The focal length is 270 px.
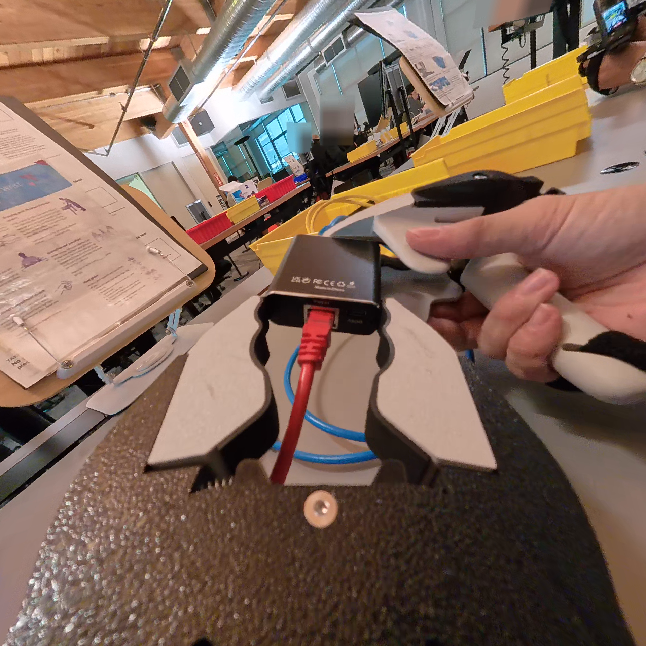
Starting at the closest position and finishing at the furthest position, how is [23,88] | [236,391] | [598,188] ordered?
[236,391] → [598,188] → [23,88]

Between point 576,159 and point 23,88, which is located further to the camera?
point 23,88

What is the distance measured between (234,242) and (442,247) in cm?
198.9

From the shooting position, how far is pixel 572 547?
48mm

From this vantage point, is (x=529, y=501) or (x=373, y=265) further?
(x=373, y=265)

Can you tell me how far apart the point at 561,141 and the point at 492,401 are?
2.100 ft

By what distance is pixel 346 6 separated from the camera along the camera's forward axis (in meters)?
4.769

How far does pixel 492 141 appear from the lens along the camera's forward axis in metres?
0.518

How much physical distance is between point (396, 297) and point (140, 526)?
0.155 m

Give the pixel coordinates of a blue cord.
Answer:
[314, 457]

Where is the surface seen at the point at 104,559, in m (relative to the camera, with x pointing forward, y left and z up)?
(0.046, 0.037, -0.040)

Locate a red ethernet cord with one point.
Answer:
[307,377]

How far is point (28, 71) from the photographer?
367.8 cm

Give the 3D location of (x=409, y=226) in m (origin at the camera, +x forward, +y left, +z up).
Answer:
(0.148, -0.047, 0.053)

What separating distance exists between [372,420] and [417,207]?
0.123 metres

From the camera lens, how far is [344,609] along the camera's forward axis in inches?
1.52

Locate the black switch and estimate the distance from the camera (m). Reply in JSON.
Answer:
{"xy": [325, 265], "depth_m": 0.137}

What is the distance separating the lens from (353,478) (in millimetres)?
183

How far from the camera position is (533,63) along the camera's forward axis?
289.3 centimetres

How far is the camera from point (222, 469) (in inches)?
2.51
